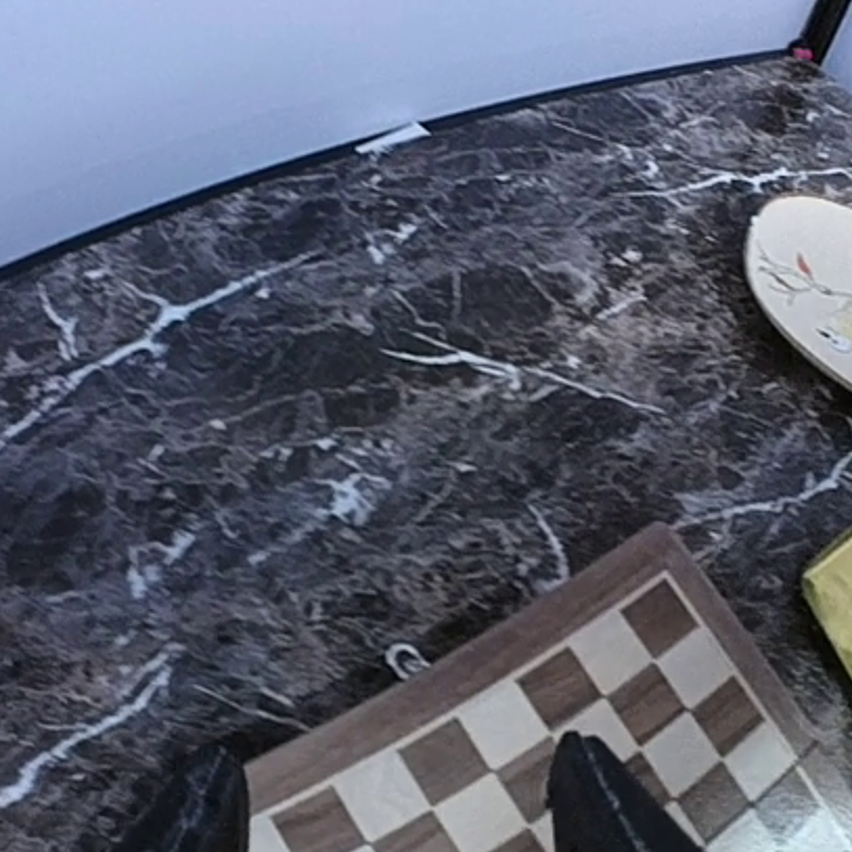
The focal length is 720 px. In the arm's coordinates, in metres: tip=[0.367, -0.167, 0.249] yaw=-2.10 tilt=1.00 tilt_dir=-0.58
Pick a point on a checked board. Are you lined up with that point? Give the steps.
Checked board: pixel (413, 792)
Where the gripper would land if it went straight down: (361, 804)
Error right in the picture ≈ 0.022 m
Error up in the picture ≈ 0.005 m
Picture right, in the arm's axes = (cos(yaw), sin(yaw)) = (cos(-2.10), sin(-2.10)) = (-0.505, -0.863)
Picture up, in the arm's axes = (-sin(yaw), cos(yaw)) = (0.863, -0.505)
Move = error right * picture right + error up * picture up = 0.022 * (-0.505, -0.863) + 0.005 * (0.863, -0.505) = (-0.007, -0.022) m
New position = tip + move = (0.367, -0.167) + (-0.007, -0.022) = (0.360, -0.189) m
Length of the move = sqrt((-0.007)^2 + (-0.022)^2) = 0.023 m
Lined up (within 0.02 m)? 0.023 >= 0.02, so no
